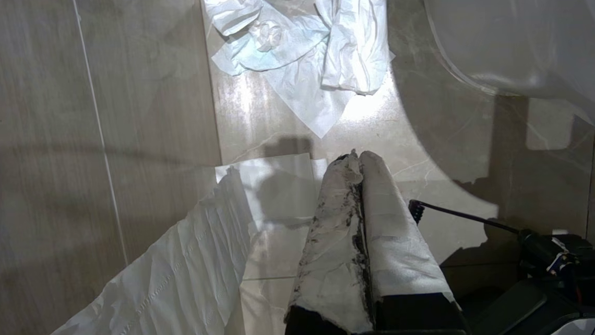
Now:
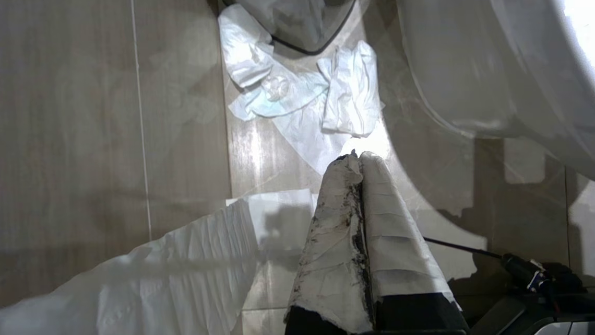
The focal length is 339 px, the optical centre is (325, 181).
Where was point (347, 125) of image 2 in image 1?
[350, 81]
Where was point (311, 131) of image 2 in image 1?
[309, 88]
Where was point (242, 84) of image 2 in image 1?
[226, 32]
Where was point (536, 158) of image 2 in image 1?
[564, 119]
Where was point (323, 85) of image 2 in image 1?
[323, 32]
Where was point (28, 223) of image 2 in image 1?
out of view
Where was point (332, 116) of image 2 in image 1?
[333, 71]
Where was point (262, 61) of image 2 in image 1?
[248, 2]
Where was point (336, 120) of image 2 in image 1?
[338, 76]
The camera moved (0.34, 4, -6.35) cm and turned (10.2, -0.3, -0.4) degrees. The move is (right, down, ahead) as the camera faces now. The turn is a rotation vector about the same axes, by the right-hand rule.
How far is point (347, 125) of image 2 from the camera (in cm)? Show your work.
In image 1: (350, 81)
Lens distortion: small
Corrected for the turn = (350, 81) rotated by (-10.2, 0.3, 0.4) degrees = (351, 144)
Disparity in y = 144 - 125 = 19 px
Pixels from centre = 144 - 181 = -37 px
Depth = (focal length * move down - pixels from centre * move ahead) / disparity = (339 * 4 - (-37) * (-6.35)) / 19 = (1356 - 234.95) / 19 = 1121.05 / 19 = 59.0 cm
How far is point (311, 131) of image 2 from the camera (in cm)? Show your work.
In image 1: (309, 88)
Lens distortion: small
Corrected for the turn = (309, 88) rotated by (-10.2, 0.3, 0.4) degrees = (312, 150)
Disparity in y = 150 - 131 = 19 px
Pixels from centre = 150 - 181 = -31 px
Depth = (focal length * move down - pixels from centre * move ahead) / disparity = (339 * 4 - (-31) * (-6.35)) / 19 = (1356 - 196.85) / 19 = 1159.15 / 19 = 61.0 cm
